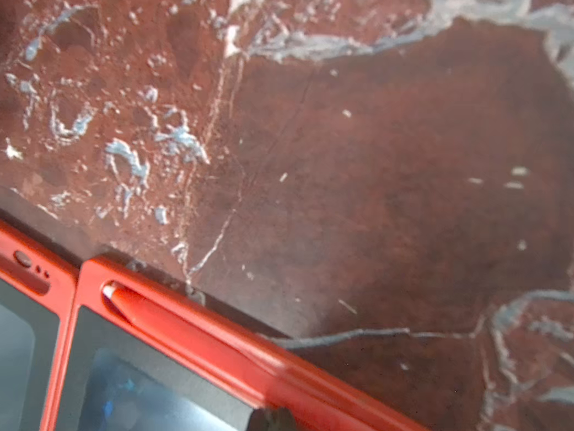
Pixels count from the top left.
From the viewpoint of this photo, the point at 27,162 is 121 millimetres away.
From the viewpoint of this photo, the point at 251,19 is 94 millimetres away.
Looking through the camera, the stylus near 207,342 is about 103 millimetres away.
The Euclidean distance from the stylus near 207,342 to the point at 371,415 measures 46 millimetres.
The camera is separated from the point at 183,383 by 107 millimetres.
